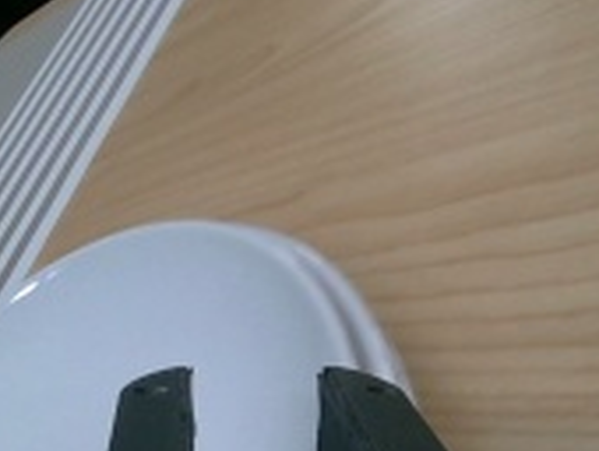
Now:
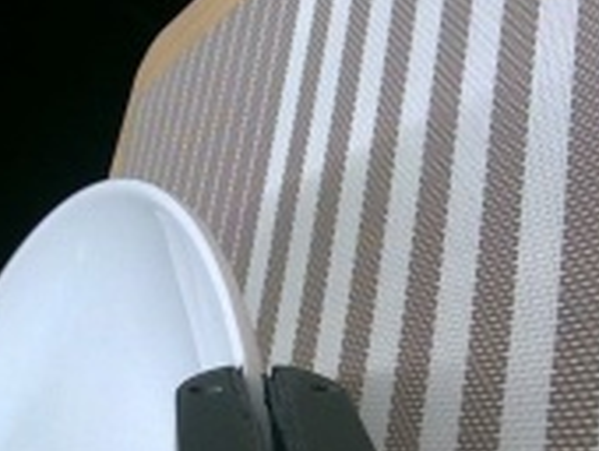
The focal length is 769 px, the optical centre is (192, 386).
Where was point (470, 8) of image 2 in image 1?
[129, 12]
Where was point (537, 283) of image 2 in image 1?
[97, 101]
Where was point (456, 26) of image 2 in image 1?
[122, 19]
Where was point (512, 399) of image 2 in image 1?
[72, 139]
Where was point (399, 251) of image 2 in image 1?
[63, 102]
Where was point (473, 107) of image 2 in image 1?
[111, 47]
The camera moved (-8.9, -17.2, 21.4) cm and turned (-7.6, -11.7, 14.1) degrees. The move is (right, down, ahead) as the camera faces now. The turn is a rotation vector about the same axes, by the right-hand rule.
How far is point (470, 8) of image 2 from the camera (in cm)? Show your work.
Same point in image 1: (129, 12)
Lens distortion: small
With the camera's turn undone = (129, 12) rotated by (7.6, 11.7, -14.1) degrees = (178, -109)
Disparity in x = 178 - 470 = -292 px
Pixels from centre = 178 - 192 = -14 px
Depth = (focal length * move right - pixels from centre * move ahead) / disparity = (769 * (-8.9) - (-14) * 21.4) / (-292) = (-6844.1 - (-299.6)) / (-292) = -6544.5 / (-292) = 22.4 cm
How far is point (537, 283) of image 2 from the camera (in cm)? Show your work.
Same point in image 1: (97, 101)
Lens distortion: small
With the camera's turn undone = (97, 101) rotated by (7.6, 11.7, -14.1) degrees = (170, -2)
Disparity in x = 170 - 537 = -367 px
Pixels from centre = 170 - 192 = -22 px
Depth = (focal length * move right - pixels from centre * move ahead) / disparity = (769 * (-8.9) - (-22) * 21.4) / (-367) = (-6844.1 - (-470.8)) / (-367) = -6373.3 / (-367) = 17.4 cm
